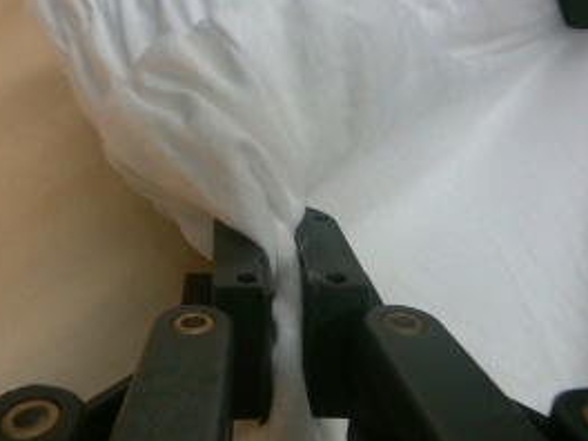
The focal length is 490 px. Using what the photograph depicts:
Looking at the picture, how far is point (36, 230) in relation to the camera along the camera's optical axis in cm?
12.7

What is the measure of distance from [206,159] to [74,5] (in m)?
0.058

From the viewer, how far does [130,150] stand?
0.311 feet

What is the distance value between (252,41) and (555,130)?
0.369 feet

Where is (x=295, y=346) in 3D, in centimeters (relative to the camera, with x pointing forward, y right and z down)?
(8.3, 0.0, 2.2)

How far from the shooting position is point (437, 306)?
0.122 metres

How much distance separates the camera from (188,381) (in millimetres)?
59

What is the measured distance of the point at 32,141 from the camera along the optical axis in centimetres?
13.9

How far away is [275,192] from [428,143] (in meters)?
0.072

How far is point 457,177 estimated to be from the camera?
0.148 metres

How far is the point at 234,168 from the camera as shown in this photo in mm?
93

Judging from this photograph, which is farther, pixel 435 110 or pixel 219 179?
pixel 435 110

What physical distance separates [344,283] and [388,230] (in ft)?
0.187

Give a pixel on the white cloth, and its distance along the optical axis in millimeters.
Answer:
(477, 188), 148 millimeters

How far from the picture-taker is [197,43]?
0.334 ft

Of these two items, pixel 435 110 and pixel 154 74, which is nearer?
pixel 154 74

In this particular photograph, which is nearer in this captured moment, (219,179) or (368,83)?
(219,179)

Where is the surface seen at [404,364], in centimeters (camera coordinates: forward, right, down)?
(6.5, 1.4, 1.9)
